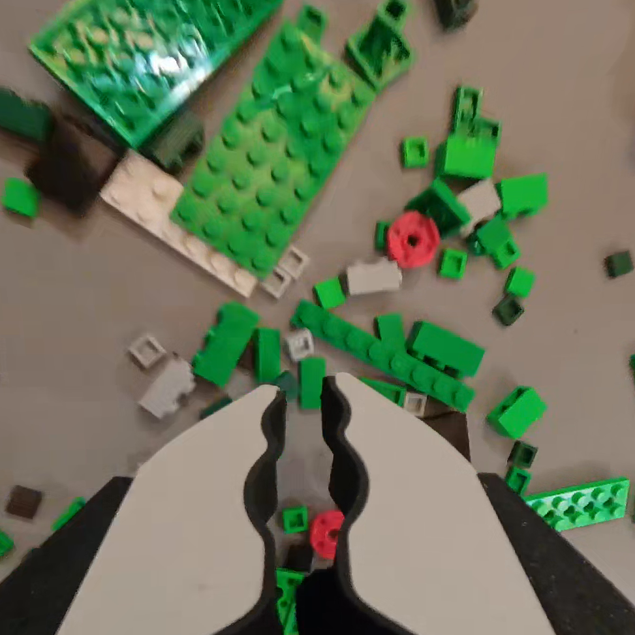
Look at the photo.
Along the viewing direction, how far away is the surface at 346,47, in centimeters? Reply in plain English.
The range from the camera to the surface at 346,47 is 17.4 centimeters.

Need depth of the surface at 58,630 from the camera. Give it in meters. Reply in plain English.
The surface at 58,630 has a depth from the camera of 0.061 meters.

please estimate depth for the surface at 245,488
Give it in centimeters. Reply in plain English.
The camera sees the surface at 245,488 at a depth of 8.7 centimeters.

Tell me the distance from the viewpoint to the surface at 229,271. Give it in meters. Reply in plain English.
The distance between the lens and the surface at 229,271 is 0.162 meters.

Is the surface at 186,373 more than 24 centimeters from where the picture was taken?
no

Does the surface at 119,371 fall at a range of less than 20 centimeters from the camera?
yes

